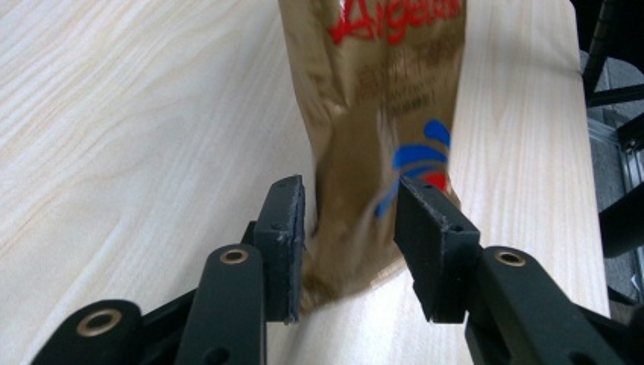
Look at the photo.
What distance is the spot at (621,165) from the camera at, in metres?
About 1.18 metres.
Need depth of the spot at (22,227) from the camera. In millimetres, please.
About 128 millimetres.
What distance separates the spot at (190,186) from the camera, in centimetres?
About 15 centimetres.
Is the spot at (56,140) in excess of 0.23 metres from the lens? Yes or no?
No.
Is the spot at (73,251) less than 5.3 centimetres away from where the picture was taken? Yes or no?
No.
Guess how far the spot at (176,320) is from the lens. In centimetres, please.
About 6 centimetres.
